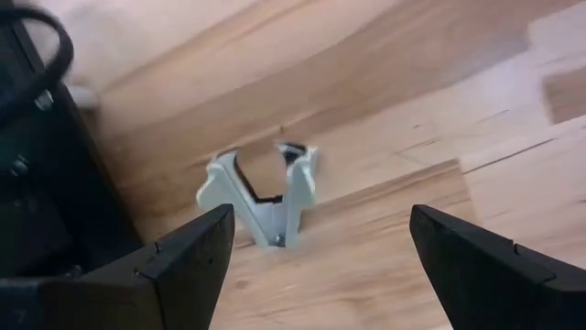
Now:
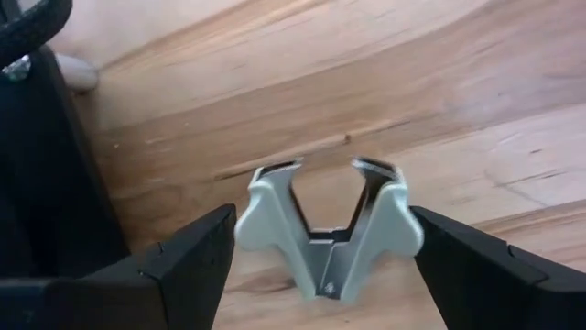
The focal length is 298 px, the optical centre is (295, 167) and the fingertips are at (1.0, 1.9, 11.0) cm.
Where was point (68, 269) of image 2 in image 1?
[92, 248]
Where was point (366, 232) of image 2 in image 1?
[290, 195]
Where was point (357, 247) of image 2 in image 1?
[288, 206]
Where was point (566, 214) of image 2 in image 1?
[444, 170]
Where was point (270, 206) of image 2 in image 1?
[223, 181]
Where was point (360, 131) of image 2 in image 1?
[291, 121]
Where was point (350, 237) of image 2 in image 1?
[282, 199]
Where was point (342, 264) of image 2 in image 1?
[282, 220]
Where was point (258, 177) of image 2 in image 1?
[214, 160]
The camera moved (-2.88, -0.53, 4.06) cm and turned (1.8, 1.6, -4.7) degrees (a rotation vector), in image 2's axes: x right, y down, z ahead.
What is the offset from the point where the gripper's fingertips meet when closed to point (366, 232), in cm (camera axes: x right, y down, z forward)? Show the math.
Same point in image 1: (290, 195)
Lens distortion: small
Corrected for the turn = (290, 195) rotated by (-1.8, -1.6, 4.7) degrees = (279, 204)
Disparity in x = 279 - 366 = -87 px
Pixels from centre = 279 - 295 = -16 px
Depth = (focal length * move right - pixels from centre * move ahead) / disparity = (298 * (-2.88) - (-16) * 4.06) / (-87) = (-858.24 - (-64.96)) / (-87) = -793.28 / (-87) = 9.1 cm
Right of the camera = (x - centre x) * depth / focal length = (366 - 295) * 9.1 / 298 = 2.2 cm
Down from the camera = (y - centre y) * depth / focal length = (232 - 167) * 9.1 / 298 = 2.0 cm
From the fingertips = (right, down, depth) - fingertips = (2.2, 2.0, 9.1) - (1.0, 1.9, 11.0) = (1.2, 0.1, -1.9) cm
Between the fingers? yes
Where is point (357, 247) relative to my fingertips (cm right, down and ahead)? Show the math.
Same point in image 1: (288, 206)
Lens distortion: small
Corrected for the turn = (288, 206) rotated by (-1.8, -1.6, 4.7) degrees = (276, 215)
Disparity in x = 276 - 357 = -81 px
Pixels from centre = 276 - 295 = -19 px
Depth = (focal length * move right - pixels from centre * move ahead) / disparity = (298 * (-2.88) - (-19) * 4.06) / (-81) = (-858.24 - (-77.14)) / (-81) = -781.1 / (-81) = 9.6 cm
Right of the camera = (x - centre x) * depth / focal length = (357 - 295) * 9.6 / 298 = 2.0 cm
Down from the camera = (y - centre y) * depth / focal length = (247 - 167) * 9.6 / 298 = 2.6 cm
From the fingertips = (right, down, depth) - fingertips = (2.0, 2.6, 9.6) - (1.0, 1.9, 11.0) = (1.0, 0.7, -1.4) cm
Between the fingers? yes
